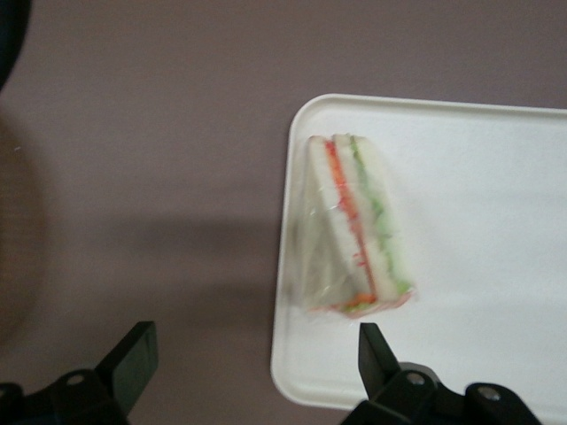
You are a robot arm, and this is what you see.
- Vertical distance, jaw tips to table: 14 cm
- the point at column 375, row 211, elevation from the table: 7 cm
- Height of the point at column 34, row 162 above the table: 0 cm
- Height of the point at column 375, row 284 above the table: 11 cm
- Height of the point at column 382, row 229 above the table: 8 cm
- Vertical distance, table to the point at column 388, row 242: 9 cm
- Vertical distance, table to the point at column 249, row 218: 0 cm
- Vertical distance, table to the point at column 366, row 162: 3 cm
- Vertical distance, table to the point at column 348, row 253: 10 cm
